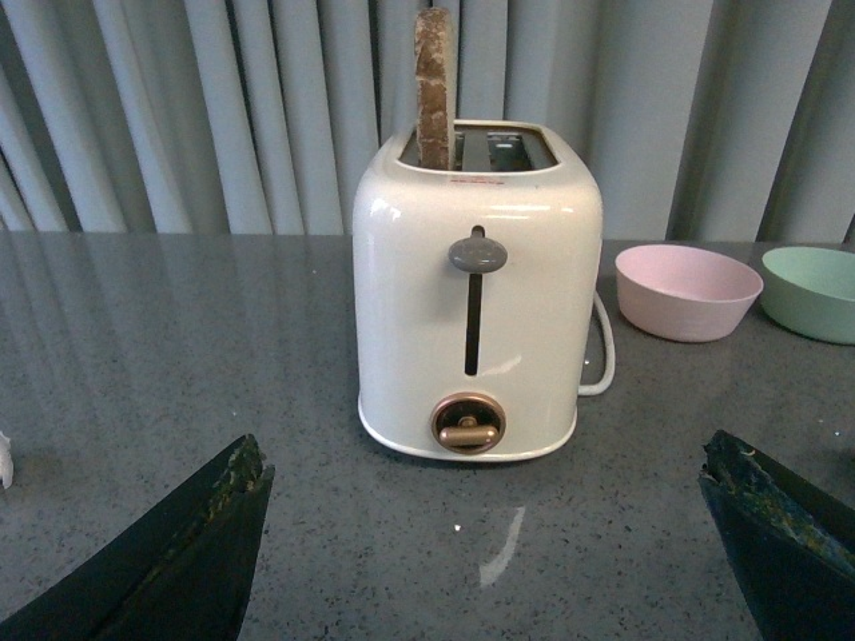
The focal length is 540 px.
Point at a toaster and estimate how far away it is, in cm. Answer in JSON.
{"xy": [476, 254], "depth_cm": 21.3}
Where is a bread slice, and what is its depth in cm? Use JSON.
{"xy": [434, 30], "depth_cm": 27.8}
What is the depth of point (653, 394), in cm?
37.4
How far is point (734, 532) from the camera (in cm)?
8.9
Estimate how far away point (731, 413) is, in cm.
35.7
